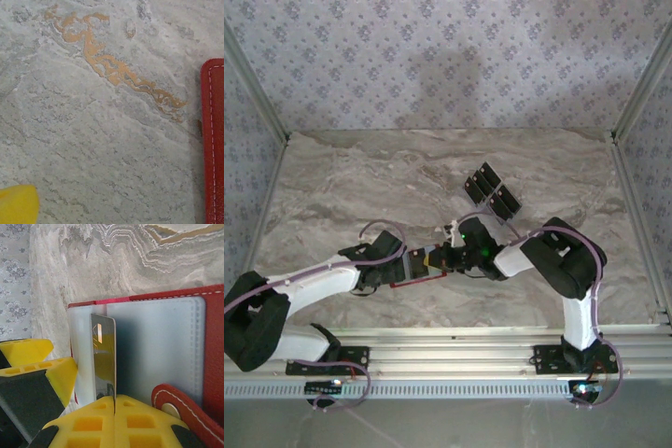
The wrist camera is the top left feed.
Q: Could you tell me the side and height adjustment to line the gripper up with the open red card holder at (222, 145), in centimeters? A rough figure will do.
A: right 3, then up 2
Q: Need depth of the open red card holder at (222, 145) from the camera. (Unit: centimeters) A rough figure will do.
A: 10
